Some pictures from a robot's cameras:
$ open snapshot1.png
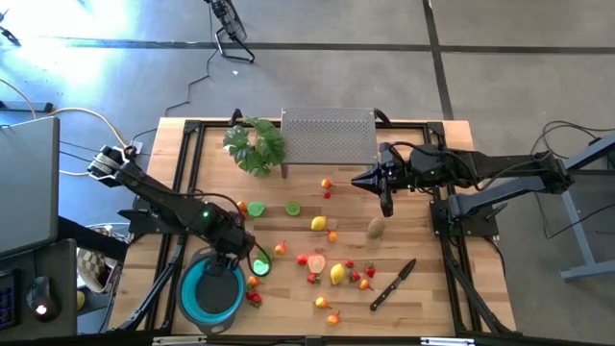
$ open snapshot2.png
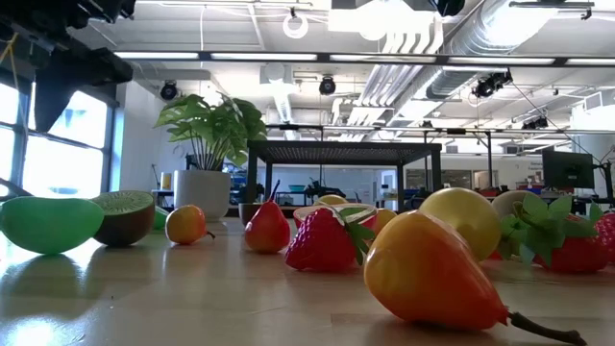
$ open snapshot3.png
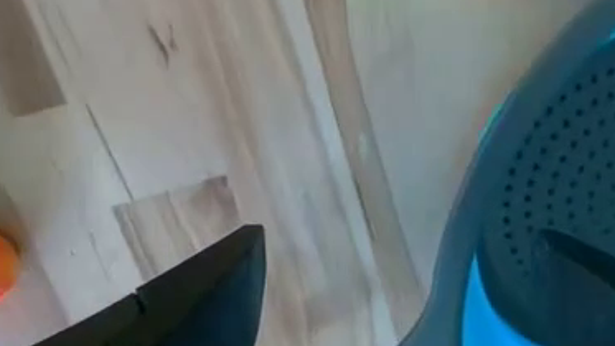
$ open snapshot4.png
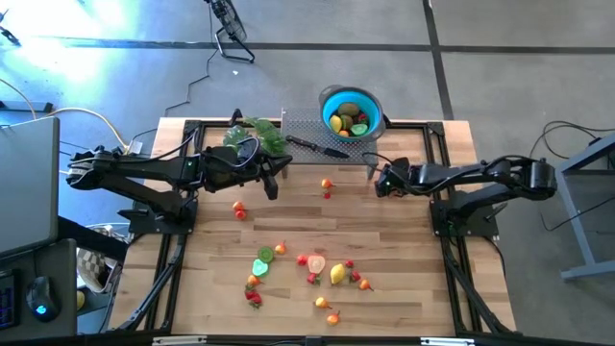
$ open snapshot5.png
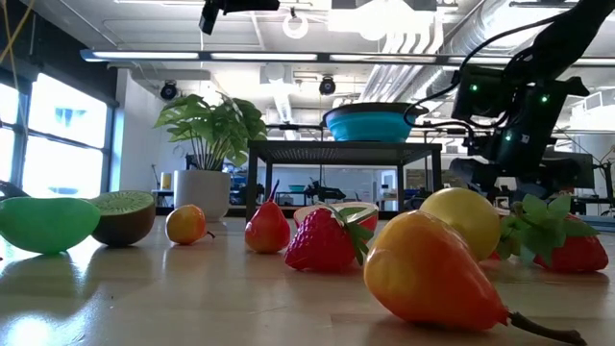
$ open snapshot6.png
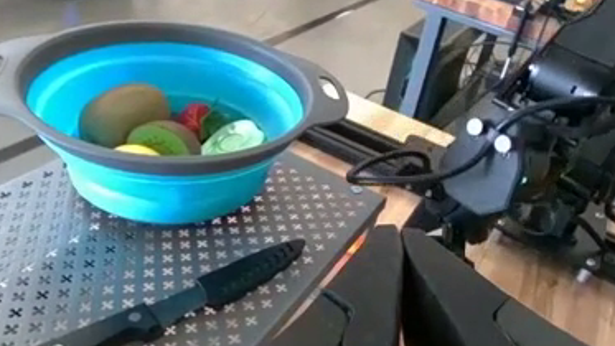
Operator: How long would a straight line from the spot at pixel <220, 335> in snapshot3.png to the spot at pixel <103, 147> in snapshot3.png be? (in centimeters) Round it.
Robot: 13 cm
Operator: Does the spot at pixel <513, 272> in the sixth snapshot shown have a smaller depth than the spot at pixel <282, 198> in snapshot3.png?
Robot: no
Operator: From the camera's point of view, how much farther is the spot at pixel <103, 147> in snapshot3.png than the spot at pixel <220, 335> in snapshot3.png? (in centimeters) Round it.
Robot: 12 cm
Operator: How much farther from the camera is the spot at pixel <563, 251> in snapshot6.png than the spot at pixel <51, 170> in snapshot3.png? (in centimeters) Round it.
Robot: 41 cm
